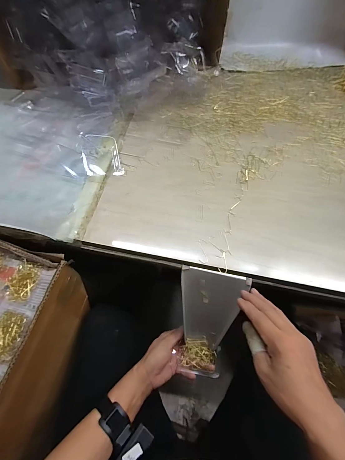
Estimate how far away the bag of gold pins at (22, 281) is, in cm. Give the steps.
Edges: (32, 263), (11, 300)
Actual span ≈ 7.3 cm
Span in the image = √((32 − 11)² + (300 − 263)²) = 43 px
Focal length ≈ 230 px
Distance from the camera = focal length × actual span ÷ span in the image = 230 × 7.3 ÷ 43 = 39.0 cm
